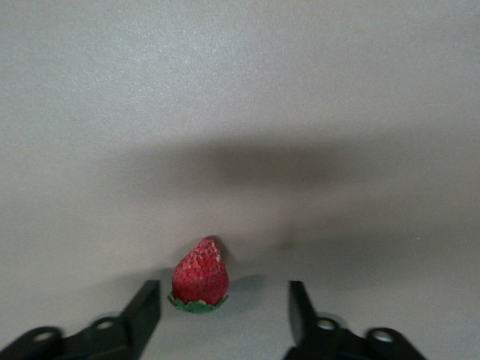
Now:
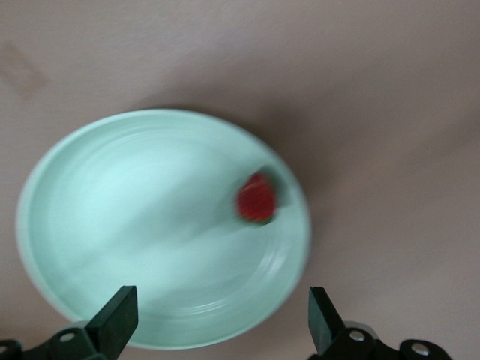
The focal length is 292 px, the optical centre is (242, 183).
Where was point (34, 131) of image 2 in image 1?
out of view
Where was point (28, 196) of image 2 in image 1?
out of view
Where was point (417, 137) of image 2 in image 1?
out of view
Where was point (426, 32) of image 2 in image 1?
out of view
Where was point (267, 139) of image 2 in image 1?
out of view
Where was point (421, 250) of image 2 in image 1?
out of view
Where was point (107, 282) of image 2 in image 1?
out of view
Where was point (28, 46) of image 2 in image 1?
out of view
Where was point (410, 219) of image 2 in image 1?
out of view
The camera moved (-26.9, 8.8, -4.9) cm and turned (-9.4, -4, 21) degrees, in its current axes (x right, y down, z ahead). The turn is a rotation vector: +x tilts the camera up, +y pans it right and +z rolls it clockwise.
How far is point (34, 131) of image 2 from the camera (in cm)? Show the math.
Match in image 1: out of view, so can't triangulate
Depth ~ 19.6 cm
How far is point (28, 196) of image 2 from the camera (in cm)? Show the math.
Match in image 1: out of view, so can't triangulate
Depth ~ 18.3 cm
